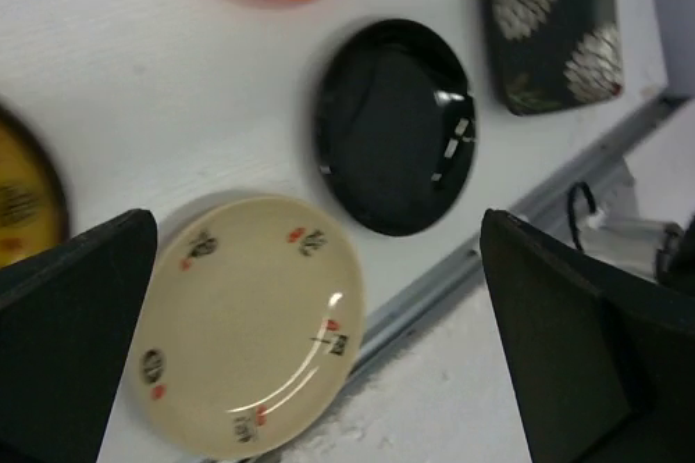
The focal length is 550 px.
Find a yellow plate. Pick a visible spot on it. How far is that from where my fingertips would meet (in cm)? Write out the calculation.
Where the fingertips would meet: at (315, 221), depth ≈ 14.9 cm
Yellow plate: at (248, 341), depth ≈ 31.8 cm
Forward = object depth - fingertip depth = 31.8 - 14.9 = 16.9 cm
Right of the fingertips ≈ -4.6 cm
Down from the fingertips ≈ 8.9 cm
Straight-line distance = √(forward² + right² + down²) = √(16.9² + (-4.6)² + 8.9²) = 19.6 cm
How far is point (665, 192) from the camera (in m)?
0.638
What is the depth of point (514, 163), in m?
0.474
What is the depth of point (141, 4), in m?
0.279
